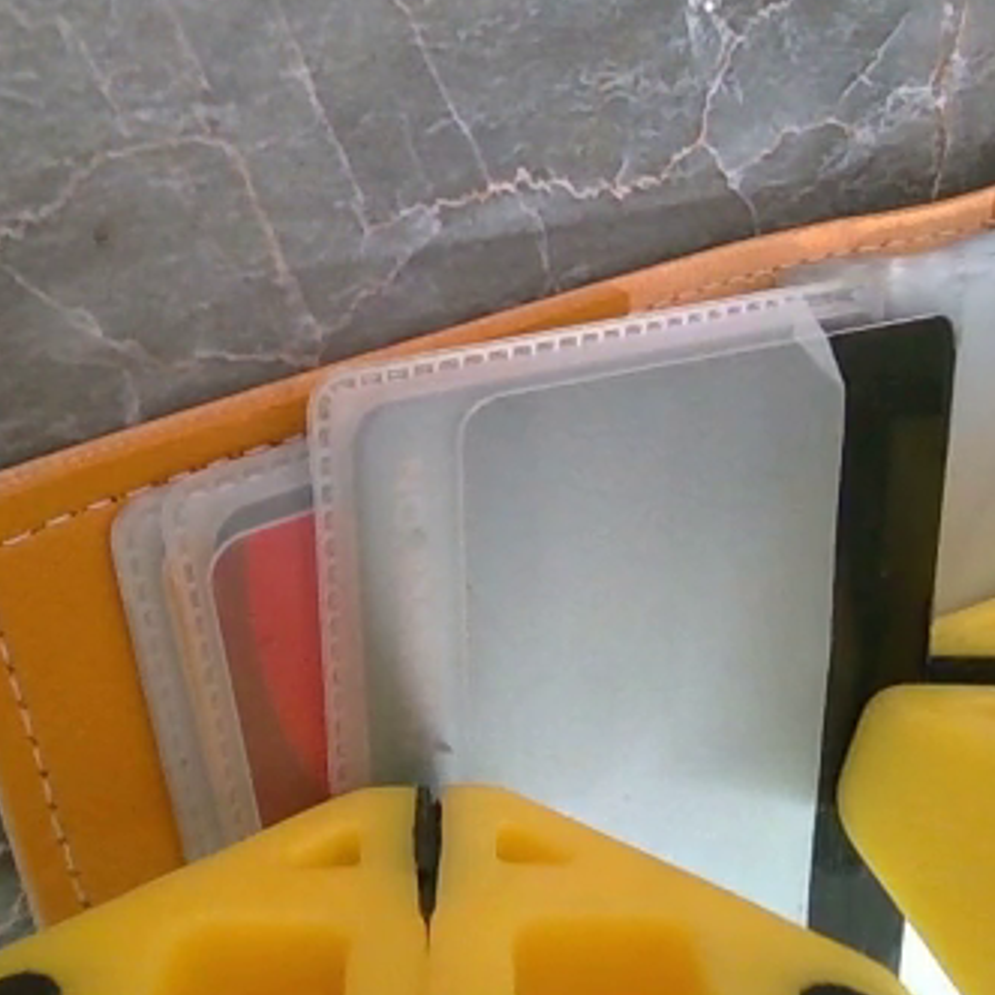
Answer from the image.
Spin the picture half a turn in its own plane. Which side of the black credit card @ <891, 530> is the red card @ <281, 665> on then, left or right?

right

Would a gripper entering from the right border of the photo reach the red card @ <281, 665> sooner than one entering from the left border?

no

Which side of centre, left or right, is the only one the black credit card @ <891, 530> is present in?

right

